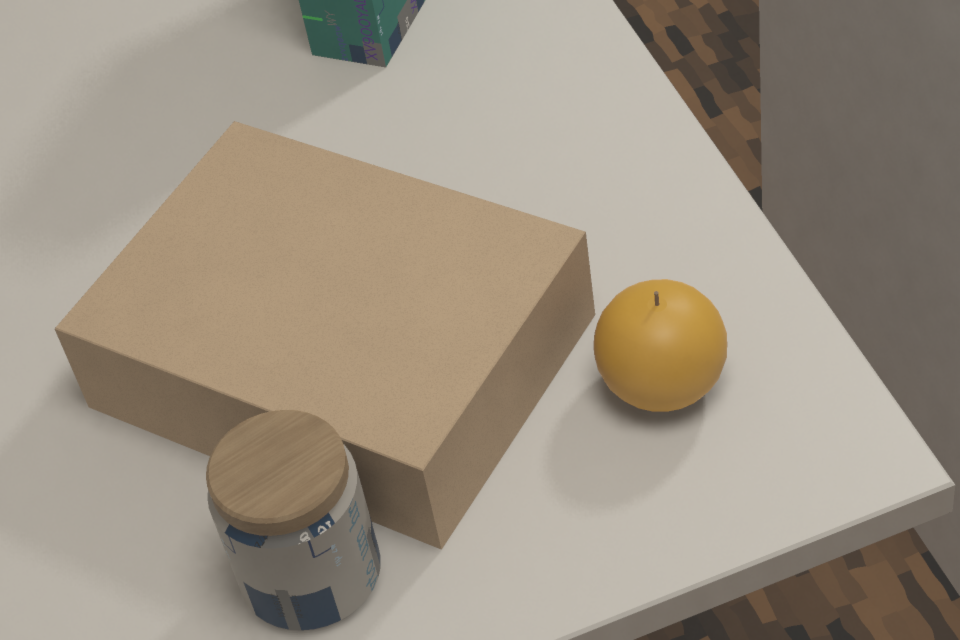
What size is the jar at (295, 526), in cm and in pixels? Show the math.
True size: about 12.5 cm
Opposite edges: (258, 415), (328, 625)
Size in the image = sqrt((328 - 258)^2 + (625 - 415)^2) = 221 px
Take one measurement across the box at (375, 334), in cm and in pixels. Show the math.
True size: about 27.1 cm
Opposite edges: (133, 237), (538, 400)
Size in the image = sqrt((538 - 133)^2 + (400 - 237)^2) = 437 px
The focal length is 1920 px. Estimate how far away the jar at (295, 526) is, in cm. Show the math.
Depth = focal length * true size / size in the image = 1920 * 12.5 / 221 = 108.6 cm
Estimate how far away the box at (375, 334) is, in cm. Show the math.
Depth = focal length * true size / size in the image = 1920 * 27.1 / 437 = 119.1 cm
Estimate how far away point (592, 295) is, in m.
1.193
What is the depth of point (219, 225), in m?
1.192
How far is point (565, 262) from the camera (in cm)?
113.8
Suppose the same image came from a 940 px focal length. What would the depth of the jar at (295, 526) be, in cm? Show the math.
Depth = focal length * true size / size in the image = 940 * 12.5 / 221 = 53.2 cm
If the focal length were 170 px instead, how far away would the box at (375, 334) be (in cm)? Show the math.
Depth = focal length * true size / size in the image = 170 * 27.1 / 437 = 10.5 cm
